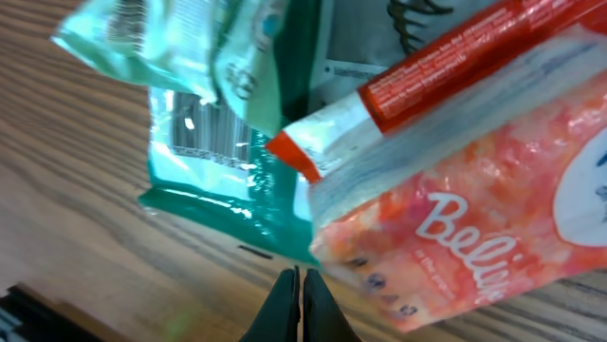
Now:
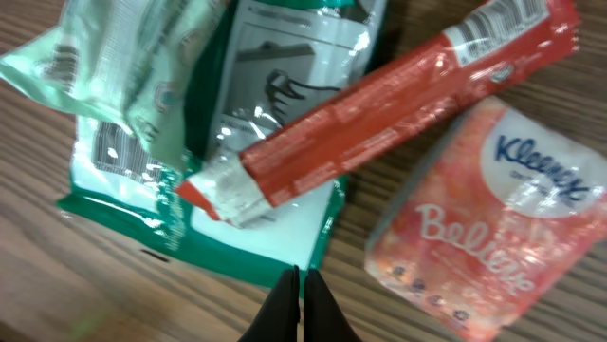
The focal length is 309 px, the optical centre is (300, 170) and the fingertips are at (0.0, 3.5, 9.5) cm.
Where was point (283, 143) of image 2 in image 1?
[429, 69]
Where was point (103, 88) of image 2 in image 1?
[183, 31]
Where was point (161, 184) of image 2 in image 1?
[253, 166]
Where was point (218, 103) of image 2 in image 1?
[319, 46]
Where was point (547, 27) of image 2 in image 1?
out of view
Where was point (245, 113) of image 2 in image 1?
[357, 53]
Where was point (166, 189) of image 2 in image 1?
[259, 170]
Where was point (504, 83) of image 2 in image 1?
out of view
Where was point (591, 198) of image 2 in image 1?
out of view
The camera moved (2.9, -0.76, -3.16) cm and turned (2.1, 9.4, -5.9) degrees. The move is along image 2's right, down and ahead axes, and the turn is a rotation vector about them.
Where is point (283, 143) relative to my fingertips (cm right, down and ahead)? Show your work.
Match in image 1: (429, 69)
Lens distortion: small
Without the rotation = (429, 69) rotated by (-2.1, -9.4, 5.9) degrees = (380, 97)
Disparity in x = 380 - 283 = 97 px
Pixels from centre = 380 - 300 = 80 px
Depth = (focal length · move right - pixels from centre · move ahead) / disparity = (309 · 2.9 - 80 · (-3.16)) / 97 = (896.1 - (-252.8)) / 97 = 1148.9 / 97 = 11.8 cm
Right of the camera = (x - centre x) · depth / focal length = (283 - 300) · 11.8 / 309 = -0.6 cm
Down from the camera = (y - centre y) · depth / focal length = (143 - 170) · 11.8 / 309 = -1.0 cm
Offset = (right, down, depth) - fingertips = (-0.6, -1.0, 11.8) - (0.0, 3.5, 9.5) = (-0.6, -4.5, 2.3) cm
Between the fingers? no
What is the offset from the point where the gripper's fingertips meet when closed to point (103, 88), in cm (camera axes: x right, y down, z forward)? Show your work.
Match in image 1: (183, 31)
Lens distortion: small
Without the rotation = (183, 31) rotated by (-2.1, -9.4, 5.9) degrees = (139, 20)
Disparity in y = 20 - 88 = -68 px
Pixels from centre = 20 - 170 = -150 px
Depth = (focal length · move down - pixels from centre · move ahead) / disparity = (309 · (-0.76) - (-150) · (-3.16)) / (-68) = (-234.84 - 474) / (-68) = -708.84 / (-68) = 10.4 cm
Right of the camera = (x - centre x) · depth / focal length = (103 - 300) · 10.4 / 309 = -6.6 cm
Down from the camera = (y - centre y) · depth / focal length = (88 - 170) · 10.4 / 309 = -2.8 cm
Offset = (right, down, depth) - fingertips = (-6.6, -2.8, 10.4) - (0.0, 3.5, 9.5) = (-6.6, -6.3, 0.9) cm
Between the fingers? no
